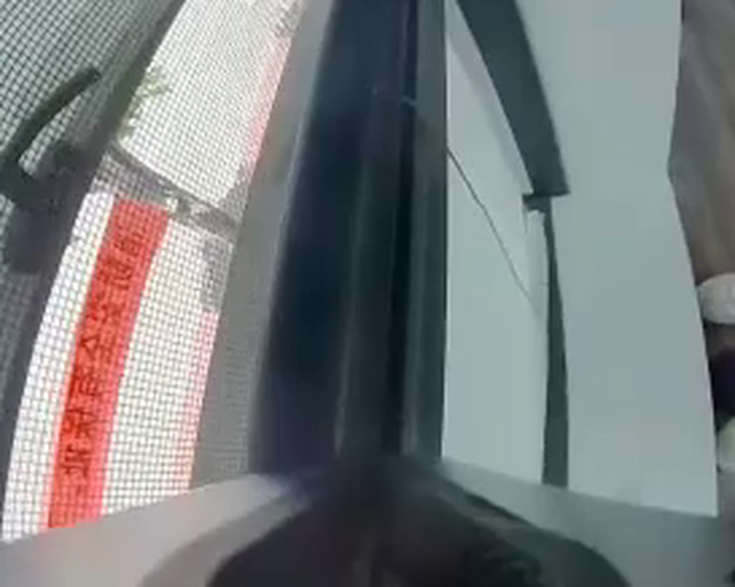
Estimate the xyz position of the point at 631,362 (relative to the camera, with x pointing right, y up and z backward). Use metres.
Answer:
(0.571, -0.161, -0.793)

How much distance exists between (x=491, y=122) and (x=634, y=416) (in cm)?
67.2

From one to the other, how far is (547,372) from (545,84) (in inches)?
24.46

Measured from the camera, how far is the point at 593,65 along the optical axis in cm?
59.5

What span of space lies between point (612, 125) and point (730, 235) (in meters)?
0.45

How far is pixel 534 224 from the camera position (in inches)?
38.33

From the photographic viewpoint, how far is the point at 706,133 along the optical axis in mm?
878

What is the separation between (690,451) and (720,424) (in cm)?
11.9

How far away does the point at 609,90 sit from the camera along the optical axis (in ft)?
2.10

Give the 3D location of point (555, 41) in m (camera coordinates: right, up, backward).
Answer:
(0.317, 0.416, -0.563)

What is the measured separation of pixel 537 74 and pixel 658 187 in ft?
1.58

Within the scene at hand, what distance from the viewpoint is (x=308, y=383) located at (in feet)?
0.40

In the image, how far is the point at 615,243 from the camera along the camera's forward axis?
2.895ft

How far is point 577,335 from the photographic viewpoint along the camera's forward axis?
0.88 m

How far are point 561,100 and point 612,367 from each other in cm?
57.8

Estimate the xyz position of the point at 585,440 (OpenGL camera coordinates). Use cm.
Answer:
(46.2, -32.4, -79.5)

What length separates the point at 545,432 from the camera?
0.84 m

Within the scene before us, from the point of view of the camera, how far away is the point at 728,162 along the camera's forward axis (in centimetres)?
83.3
